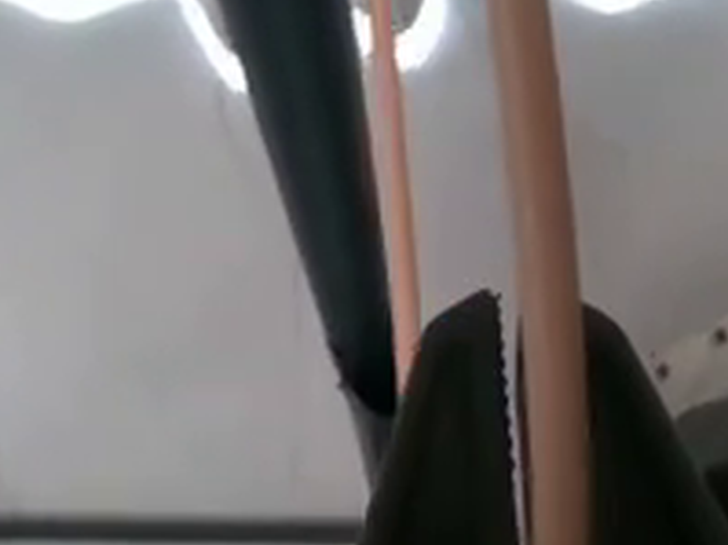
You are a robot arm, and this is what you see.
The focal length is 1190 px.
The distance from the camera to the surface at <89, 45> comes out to 122.5 cm.
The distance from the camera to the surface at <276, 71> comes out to 21.0 cm.
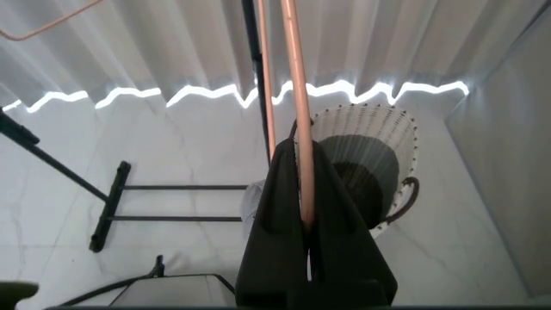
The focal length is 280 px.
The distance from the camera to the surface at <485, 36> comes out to 114.9 cm.
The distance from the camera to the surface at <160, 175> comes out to 128.4 cm.
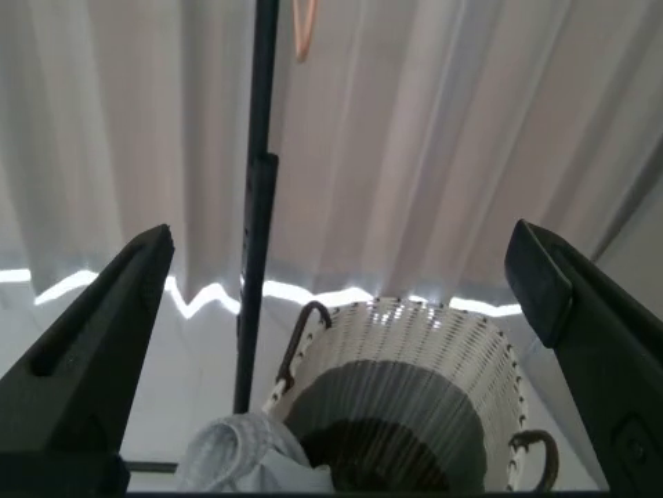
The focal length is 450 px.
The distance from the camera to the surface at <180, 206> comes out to 117.1 cm.
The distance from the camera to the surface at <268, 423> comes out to 44.8 cm.
